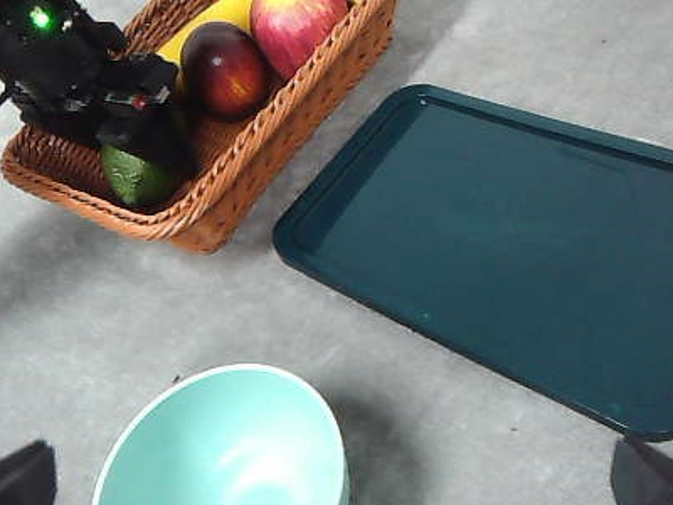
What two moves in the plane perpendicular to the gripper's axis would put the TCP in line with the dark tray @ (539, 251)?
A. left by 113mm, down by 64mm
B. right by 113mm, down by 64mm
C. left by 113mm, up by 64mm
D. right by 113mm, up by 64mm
B

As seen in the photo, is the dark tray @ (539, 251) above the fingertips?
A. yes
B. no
A

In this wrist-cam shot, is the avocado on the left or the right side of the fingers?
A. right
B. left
B

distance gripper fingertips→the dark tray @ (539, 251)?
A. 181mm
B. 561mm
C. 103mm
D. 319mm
D

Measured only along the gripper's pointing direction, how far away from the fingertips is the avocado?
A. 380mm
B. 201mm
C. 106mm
A

